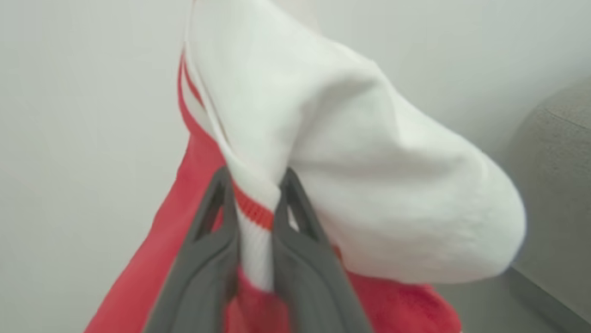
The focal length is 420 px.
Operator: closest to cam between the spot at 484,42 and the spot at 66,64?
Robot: spot at 66,64
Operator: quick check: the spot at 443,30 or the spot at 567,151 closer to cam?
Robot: spot at 567,151
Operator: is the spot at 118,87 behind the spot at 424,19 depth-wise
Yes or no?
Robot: no
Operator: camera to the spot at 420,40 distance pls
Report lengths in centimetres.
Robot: 66.7
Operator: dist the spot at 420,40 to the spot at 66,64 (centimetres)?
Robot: 51.5
